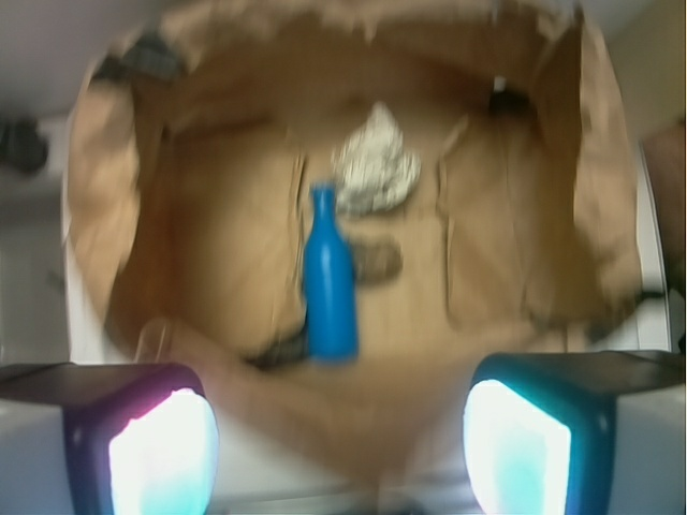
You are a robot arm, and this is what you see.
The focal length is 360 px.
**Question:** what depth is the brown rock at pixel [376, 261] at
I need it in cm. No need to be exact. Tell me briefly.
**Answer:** About 22cm from the camera.

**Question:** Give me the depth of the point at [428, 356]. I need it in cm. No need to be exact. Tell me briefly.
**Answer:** Estimated at 23cm.

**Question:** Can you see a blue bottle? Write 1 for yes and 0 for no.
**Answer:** 1

